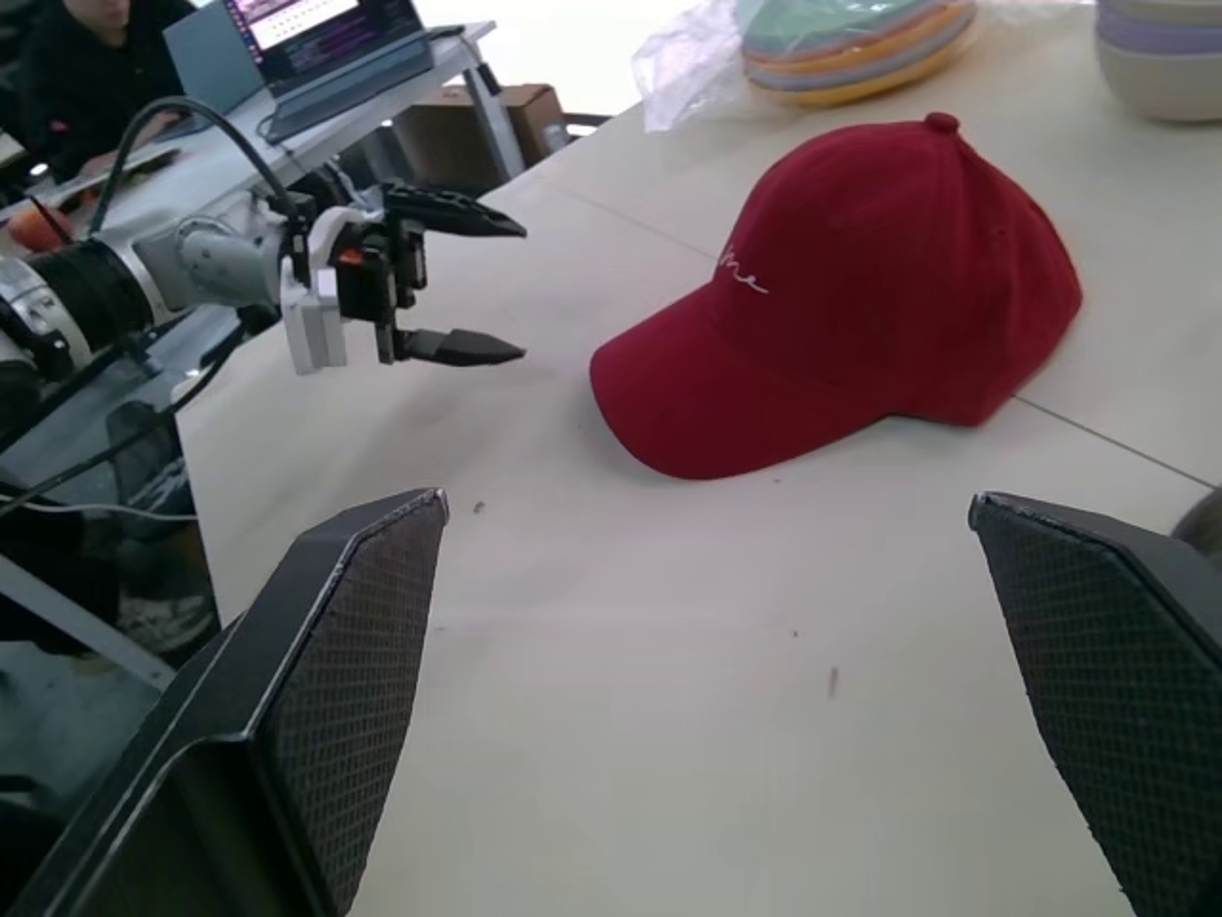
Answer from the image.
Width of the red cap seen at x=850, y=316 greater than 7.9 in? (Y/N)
N
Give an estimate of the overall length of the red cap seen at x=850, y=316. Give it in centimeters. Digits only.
19.6
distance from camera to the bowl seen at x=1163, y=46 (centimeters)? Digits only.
41.7
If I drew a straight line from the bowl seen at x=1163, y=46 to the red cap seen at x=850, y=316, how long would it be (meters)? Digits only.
0.268
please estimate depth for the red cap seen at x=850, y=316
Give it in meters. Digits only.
0.347
